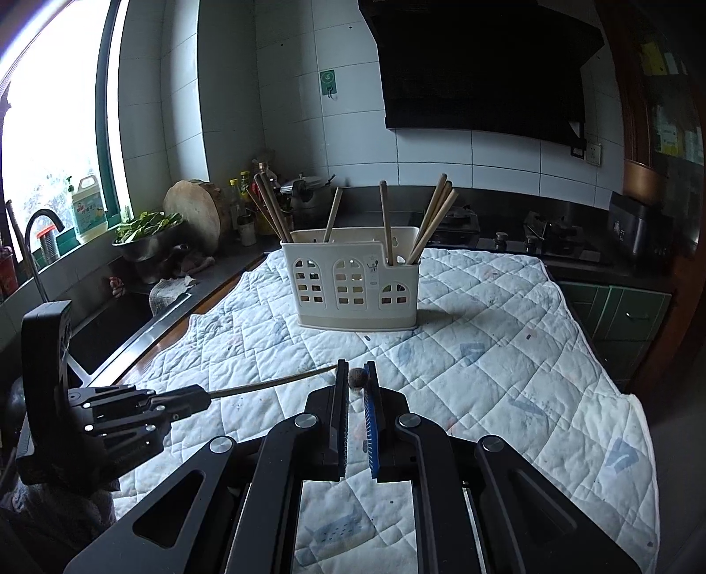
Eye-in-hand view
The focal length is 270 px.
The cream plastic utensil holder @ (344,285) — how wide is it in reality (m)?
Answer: roughly 0.186 m
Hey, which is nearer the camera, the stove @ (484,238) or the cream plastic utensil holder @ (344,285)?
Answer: the cream plastic utensil holder
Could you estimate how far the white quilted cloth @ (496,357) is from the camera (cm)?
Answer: The depth is 33.1 cm.
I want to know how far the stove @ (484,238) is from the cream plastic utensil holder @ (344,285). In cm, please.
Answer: Around 66.1 cm.
